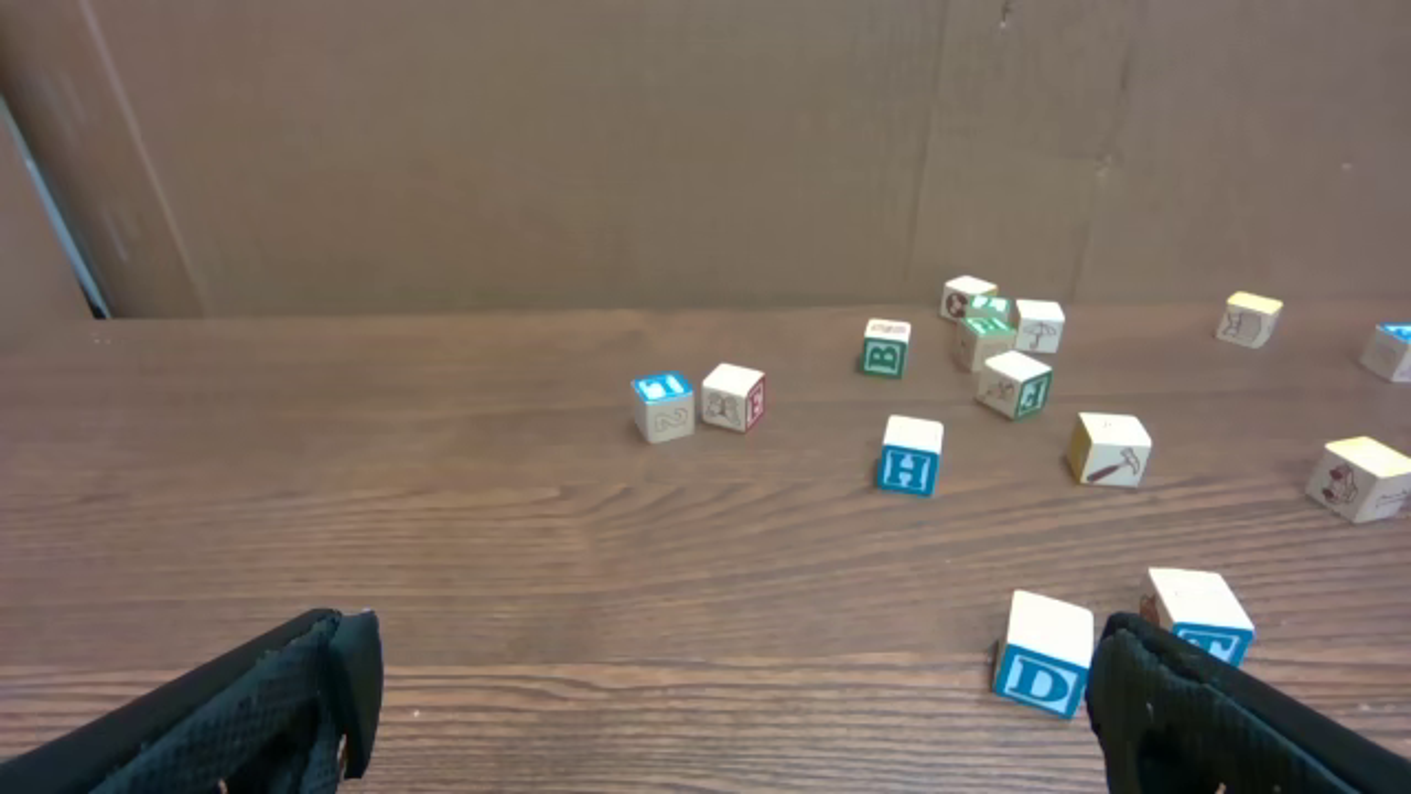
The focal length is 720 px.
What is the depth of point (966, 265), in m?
0.607
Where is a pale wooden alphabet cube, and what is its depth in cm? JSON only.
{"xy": [1251, 312], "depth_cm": 52.6}
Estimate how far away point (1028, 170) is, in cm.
56.5
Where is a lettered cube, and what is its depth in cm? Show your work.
Position in the image: (1046, 649)
Edges: (1032, 706), (1060, 600)
Span in the image = sqrt((1060 - 1032)^2 + (706 - 600)^2) = 110 px
Actual span ≈ 4.2 cm
Distance from the camera = focal length * actual span / span in the image = 720 * 4.2 / 110 = 27.5 cm
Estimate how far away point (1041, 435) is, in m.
0.437
